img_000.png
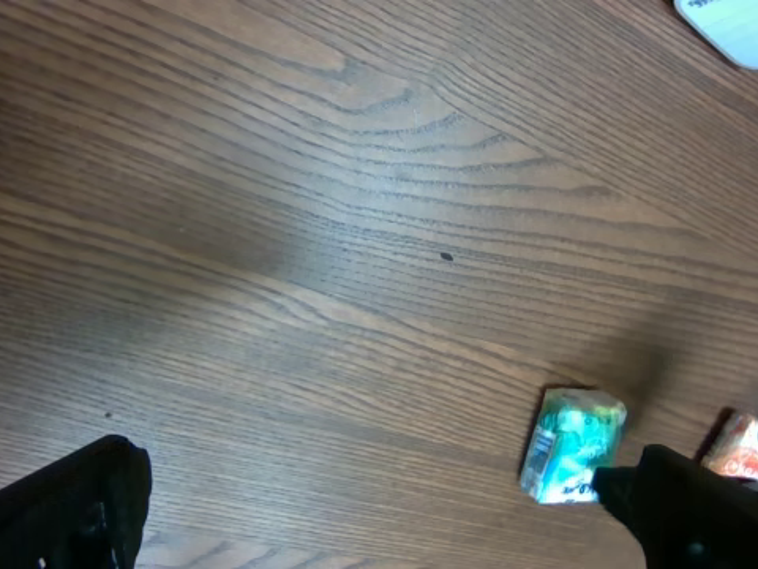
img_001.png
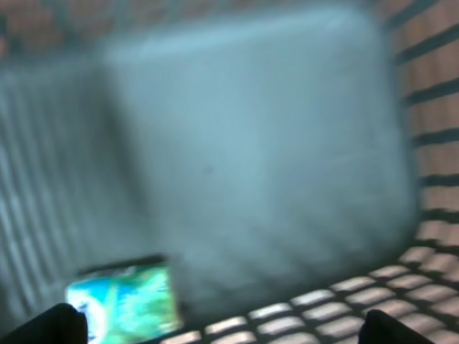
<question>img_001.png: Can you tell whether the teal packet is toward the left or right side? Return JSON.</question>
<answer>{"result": "left"}</answer>
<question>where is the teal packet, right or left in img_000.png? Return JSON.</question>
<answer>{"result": "right"}</answer>
